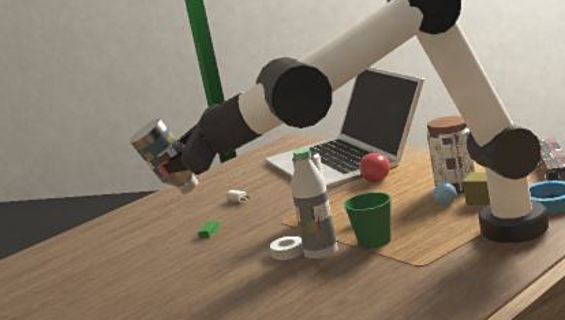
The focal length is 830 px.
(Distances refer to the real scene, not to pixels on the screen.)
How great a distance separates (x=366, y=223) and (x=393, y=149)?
1.518ft

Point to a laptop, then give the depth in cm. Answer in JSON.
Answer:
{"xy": [365, 126], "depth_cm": 201.4}

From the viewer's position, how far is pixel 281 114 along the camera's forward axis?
1097 millimetres

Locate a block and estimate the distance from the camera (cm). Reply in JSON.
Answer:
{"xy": [476, 189], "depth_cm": 154.4}

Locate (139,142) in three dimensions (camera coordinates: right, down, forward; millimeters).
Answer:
(-206, -25, 1200)

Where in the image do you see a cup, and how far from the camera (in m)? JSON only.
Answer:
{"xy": [370, 220], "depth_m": 1.436}

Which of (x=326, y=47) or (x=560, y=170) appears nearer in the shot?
(x=326, y=47)

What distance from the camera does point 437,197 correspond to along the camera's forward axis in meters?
1.569

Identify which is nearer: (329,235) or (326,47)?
(326,47)

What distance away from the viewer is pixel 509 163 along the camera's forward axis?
4.385 feet

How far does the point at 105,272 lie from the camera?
5.240 ft

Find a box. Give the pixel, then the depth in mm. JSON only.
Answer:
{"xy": [554, 162], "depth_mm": 1571}

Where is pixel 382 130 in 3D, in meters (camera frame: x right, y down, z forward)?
(0.232, -0.068, 1.933)

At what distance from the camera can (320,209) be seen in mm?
1447

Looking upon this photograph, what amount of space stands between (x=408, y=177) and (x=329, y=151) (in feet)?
0.970

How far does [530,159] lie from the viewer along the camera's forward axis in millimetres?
1345

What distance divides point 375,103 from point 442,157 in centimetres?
41.2

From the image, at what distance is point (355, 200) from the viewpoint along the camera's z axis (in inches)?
59.02

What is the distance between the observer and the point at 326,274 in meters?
1.403

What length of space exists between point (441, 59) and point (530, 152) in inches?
8.38
